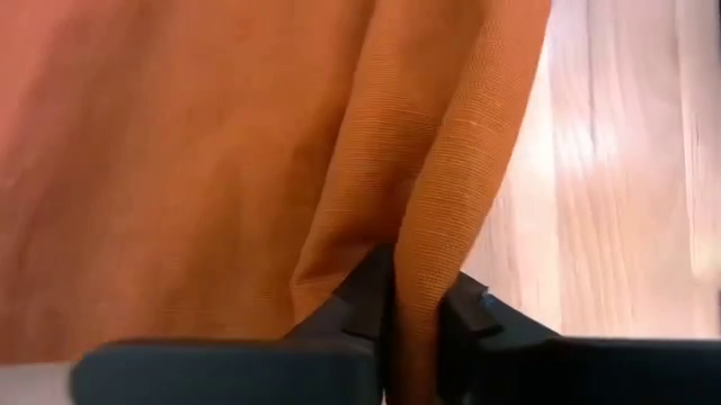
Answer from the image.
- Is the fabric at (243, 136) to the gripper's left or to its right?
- left
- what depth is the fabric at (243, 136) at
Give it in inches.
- approximately 4.2 in
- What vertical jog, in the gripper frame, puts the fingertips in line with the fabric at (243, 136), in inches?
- up 1.5 in
